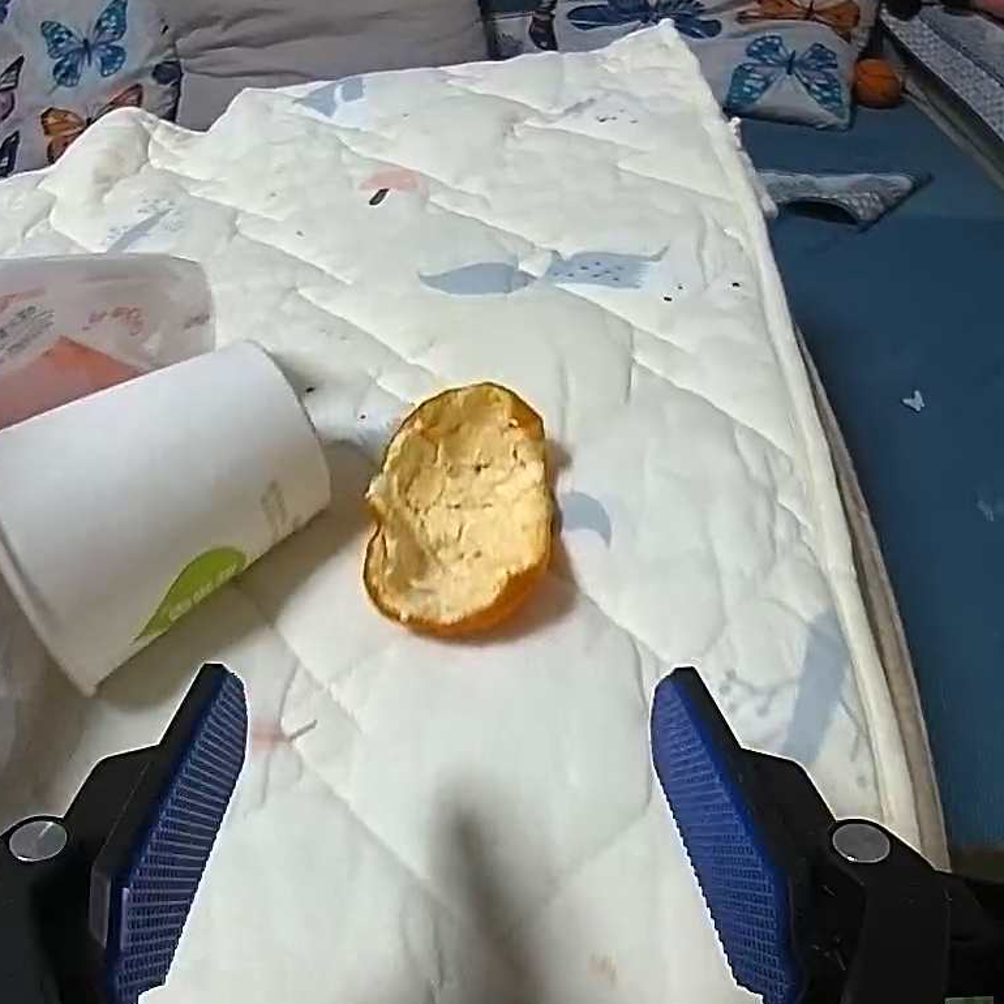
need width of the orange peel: 50mm
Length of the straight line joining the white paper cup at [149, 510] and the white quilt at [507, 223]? 211mm
